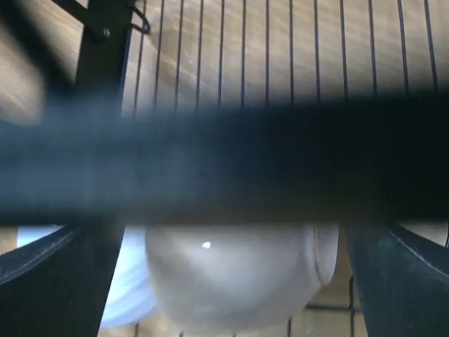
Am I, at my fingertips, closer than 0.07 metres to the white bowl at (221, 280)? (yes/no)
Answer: Yes
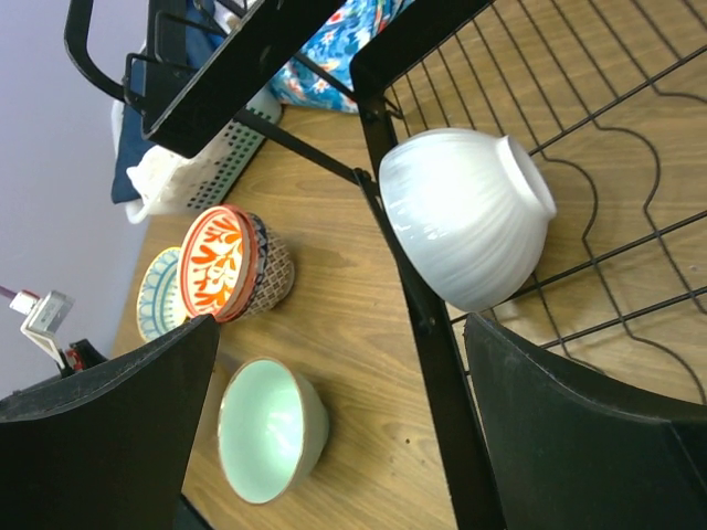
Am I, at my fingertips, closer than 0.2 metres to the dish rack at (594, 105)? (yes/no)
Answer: No
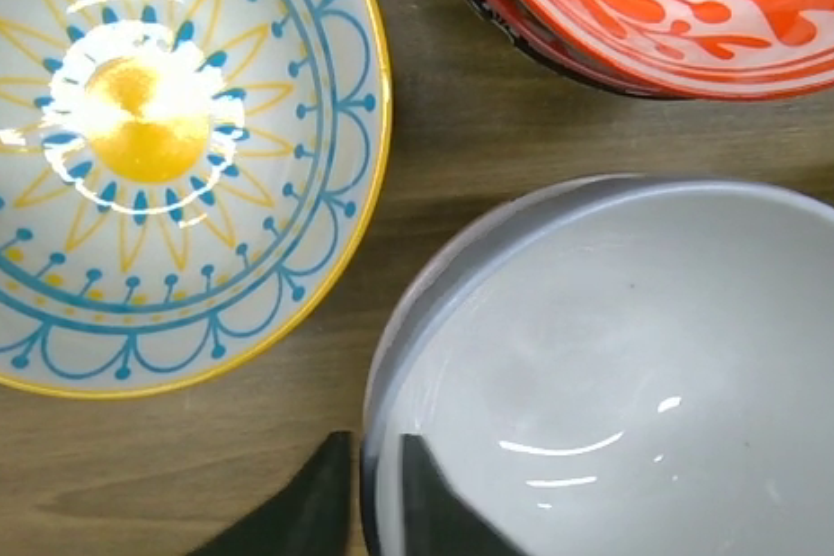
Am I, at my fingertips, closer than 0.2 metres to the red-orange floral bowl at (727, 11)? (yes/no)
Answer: Yes
